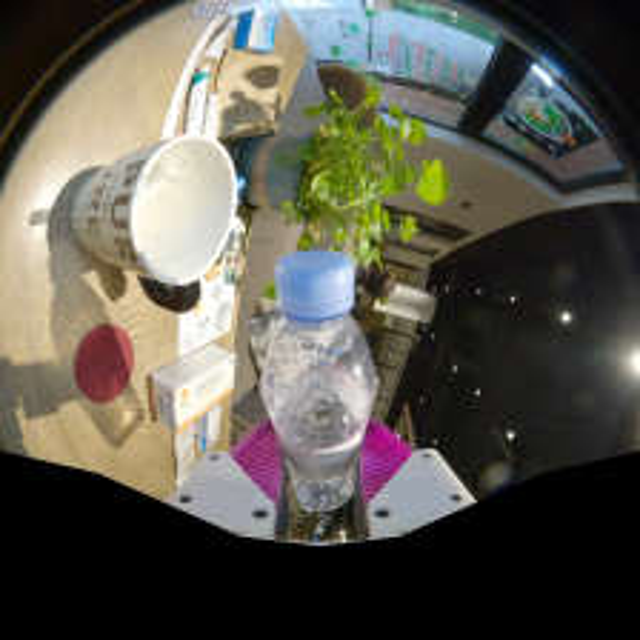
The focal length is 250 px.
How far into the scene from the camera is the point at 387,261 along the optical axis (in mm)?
6014

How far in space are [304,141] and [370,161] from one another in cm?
9.1

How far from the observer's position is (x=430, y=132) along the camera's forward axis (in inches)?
45.85

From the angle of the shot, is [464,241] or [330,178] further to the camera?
[464,241]

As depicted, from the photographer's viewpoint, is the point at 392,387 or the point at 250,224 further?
the point at 392,387

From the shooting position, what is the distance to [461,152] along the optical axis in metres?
1.224

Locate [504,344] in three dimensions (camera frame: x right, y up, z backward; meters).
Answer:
(2.277, -0.320, -2.479)

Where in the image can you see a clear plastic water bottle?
[318, 367]

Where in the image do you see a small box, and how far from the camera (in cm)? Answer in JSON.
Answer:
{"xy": [195, 381], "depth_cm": 29.4}

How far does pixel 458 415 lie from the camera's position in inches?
127.55

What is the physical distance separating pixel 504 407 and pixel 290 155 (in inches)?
124.44

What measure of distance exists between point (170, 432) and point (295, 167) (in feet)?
1.433

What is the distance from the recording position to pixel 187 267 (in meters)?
0.140

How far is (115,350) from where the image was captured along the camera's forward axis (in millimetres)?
197

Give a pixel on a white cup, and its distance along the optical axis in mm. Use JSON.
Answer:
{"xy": [167, 207], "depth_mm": 128}

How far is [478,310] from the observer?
3262 millimetres

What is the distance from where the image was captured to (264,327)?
42.97 inches

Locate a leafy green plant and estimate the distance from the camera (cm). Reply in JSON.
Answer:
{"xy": [355, 172], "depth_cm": 27.7}

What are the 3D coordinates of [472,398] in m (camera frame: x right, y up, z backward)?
(2.182, -1.153, -2.982)

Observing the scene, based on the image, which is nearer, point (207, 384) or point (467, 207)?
point (207, 384)

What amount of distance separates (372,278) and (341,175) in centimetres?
140.6
